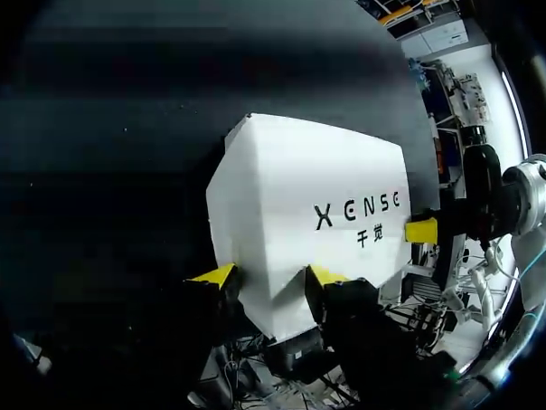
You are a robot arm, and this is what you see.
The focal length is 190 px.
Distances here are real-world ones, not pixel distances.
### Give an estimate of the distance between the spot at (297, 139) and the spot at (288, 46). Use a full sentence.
A string stretched from the spot at (297, 139) to the spot at (288, 46) would measure 14.3cm.

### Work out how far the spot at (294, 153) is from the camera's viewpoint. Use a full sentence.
The z-distance from the camera to the spot at (294, 153) is 10.7cm.

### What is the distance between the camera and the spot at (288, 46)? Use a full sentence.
The spot at (288, 46) lies at roughly 15.7cm from the camera.

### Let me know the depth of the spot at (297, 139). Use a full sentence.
The camera is separated from the spot at (297, 139) by 10.9cm.

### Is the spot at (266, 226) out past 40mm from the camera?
Yes

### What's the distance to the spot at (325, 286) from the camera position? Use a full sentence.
From the lens, the spot at (325, 286) is about 8.0cm away.

